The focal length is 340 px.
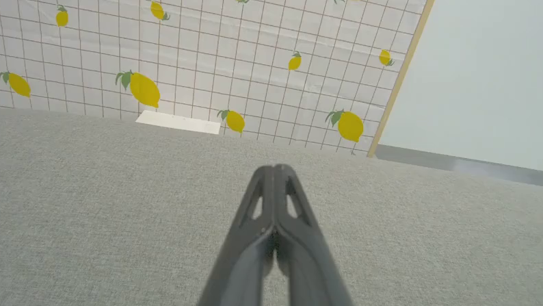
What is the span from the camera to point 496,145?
1.209m

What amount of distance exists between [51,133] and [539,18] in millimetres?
1278

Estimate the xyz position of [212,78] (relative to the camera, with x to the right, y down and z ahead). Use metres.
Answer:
(-0.160, -0.203, 0.888)

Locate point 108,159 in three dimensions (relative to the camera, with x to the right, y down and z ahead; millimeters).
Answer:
(-168, 6, 337)

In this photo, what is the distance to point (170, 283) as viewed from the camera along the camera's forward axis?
227mm

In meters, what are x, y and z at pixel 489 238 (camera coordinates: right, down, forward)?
(0.226, 0.088, 0.347)

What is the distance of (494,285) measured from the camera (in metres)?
0.286

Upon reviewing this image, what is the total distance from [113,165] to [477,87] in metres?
1.148

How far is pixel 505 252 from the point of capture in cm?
33.0

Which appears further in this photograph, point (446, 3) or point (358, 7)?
point (446, 3)

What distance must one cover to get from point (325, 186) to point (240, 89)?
1.950 feet

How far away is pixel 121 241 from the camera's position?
24.9 centimetres

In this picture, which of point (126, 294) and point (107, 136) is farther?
point (107, 136)

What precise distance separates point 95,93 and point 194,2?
0.376 metres

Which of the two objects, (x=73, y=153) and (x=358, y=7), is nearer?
(x=73, y=153)

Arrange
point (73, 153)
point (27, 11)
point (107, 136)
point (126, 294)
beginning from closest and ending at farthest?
1. point (126, 294)
2. point (73, 153)
3. point (107, 136)
4. point (27, 11)

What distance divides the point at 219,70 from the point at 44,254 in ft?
2.350

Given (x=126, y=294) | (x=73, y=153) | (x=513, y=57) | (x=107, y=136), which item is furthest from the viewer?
(x=513, y=57)

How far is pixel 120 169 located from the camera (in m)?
0.326

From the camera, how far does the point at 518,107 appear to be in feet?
3.715

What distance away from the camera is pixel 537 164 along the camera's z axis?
126.0 cm

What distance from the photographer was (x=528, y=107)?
1.136 metres

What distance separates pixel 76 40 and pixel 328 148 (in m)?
0.739
